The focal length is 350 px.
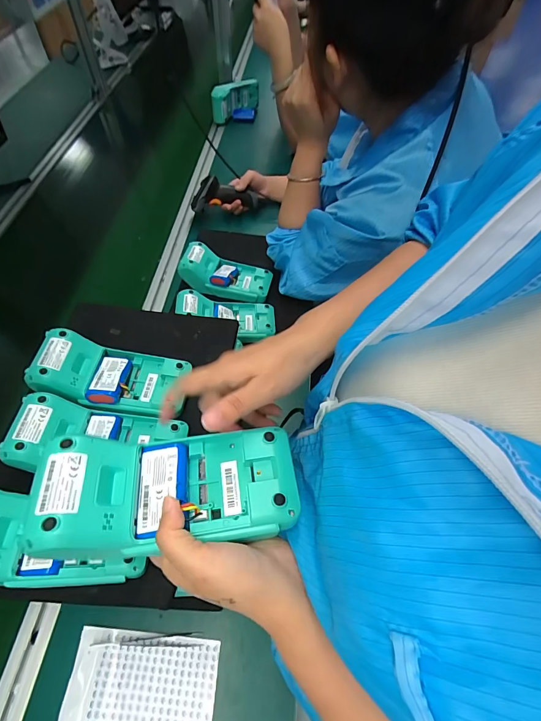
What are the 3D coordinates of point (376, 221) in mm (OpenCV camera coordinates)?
(140, -183, 488)

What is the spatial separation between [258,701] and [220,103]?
1328mm

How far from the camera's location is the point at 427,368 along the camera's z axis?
186 millimetres

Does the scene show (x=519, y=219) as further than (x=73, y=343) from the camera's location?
No

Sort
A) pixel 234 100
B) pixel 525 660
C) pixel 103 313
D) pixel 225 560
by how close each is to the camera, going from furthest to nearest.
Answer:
1. pixel 234 100
2. pixel 103 313
3. pixel 225 560
4. pixel 525 660

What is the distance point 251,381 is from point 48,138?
1.567 meters

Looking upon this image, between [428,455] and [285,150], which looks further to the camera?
[285,150]

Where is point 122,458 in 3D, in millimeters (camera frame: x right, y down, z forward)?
(-108, 72, 249)

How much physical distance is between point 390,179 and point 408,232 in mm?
150

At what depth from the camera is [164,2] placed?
1.411 m

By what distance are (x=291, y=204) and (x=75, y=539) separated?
1.951ft

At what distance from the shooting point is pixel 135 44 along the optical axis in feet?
4.244

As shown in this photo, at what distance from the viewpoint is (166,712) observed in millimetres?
362

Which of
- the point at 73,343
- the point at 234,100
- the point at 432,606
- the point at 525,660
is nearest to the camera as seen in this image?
the point at 525,660

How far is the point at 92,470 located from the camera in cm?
23.0

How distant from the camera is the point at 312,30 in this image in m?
0.433

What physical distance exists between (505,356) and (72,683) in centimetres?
53.0

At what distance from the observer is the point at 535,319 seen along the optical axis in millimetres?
161

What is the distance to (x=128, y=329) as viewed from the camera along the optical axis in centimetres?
49.5

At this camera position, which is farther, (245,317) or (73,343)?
(245,317)

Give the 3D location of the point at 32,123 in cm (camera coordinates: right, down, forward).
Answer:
(-84.3, -83.0, 125.4)

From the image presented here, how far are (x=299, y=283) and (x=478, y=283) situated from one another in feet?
1.642

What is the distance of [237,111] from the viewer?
109.2cm
